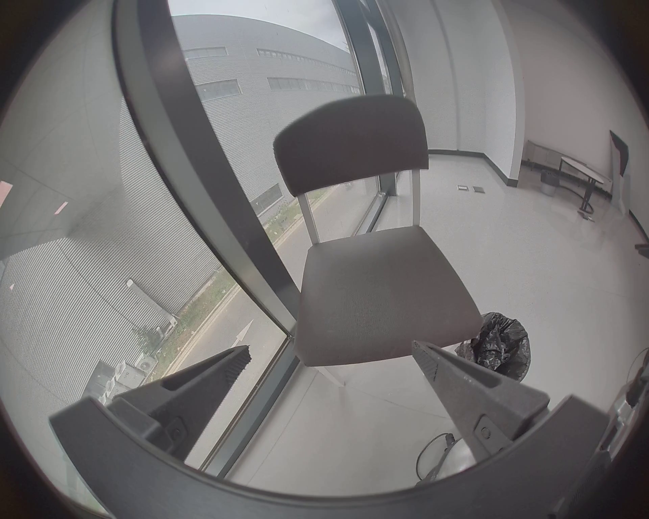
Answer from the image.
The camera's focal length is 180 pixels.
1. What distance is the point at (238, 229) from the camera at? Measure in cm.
Estimated at 30.0cm.
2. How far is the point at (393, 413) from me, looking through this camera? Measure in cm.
Roughly 47.8cm.
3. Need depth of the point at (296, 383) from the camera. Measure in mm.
Roughly 646mm from the viewpoint.
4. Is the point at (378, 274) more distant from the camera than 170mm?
yes
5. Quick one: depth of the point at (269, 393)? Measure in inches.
Approximately 22.8in.
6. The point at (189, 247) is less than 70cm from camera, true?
yes
